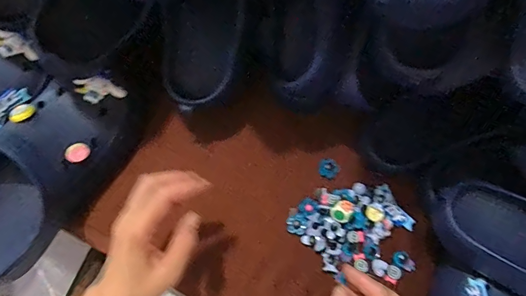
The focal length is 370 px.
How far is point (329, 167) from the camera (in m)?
0.479
